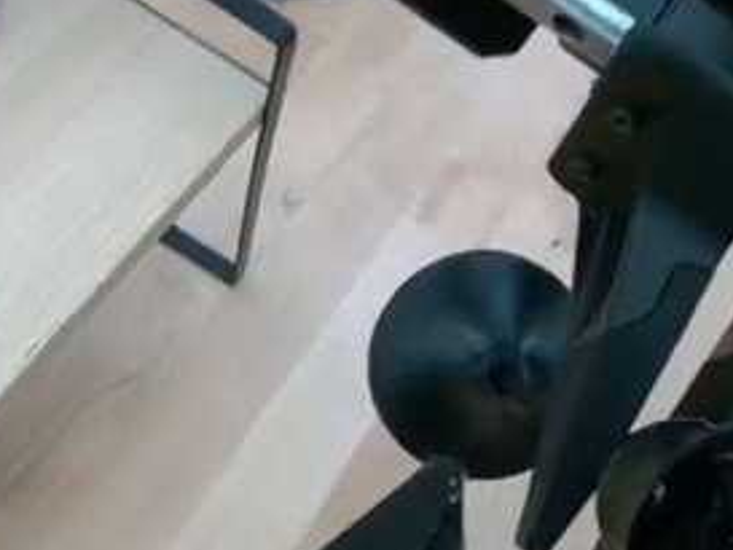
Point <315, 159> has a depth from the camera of 494 mm.
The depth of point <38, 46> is 306 mm.
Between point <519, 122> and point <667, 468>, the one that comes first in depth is point <667, 468>.
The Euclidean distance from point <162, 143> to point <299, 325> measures 162 mm.
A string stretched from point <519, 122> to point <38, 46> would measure 313 mm.
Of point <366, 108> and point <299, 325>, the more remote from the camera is point <366, 108>.
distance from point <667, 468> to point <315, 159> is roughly 407 mm
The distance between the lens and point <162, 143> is 300 mm.
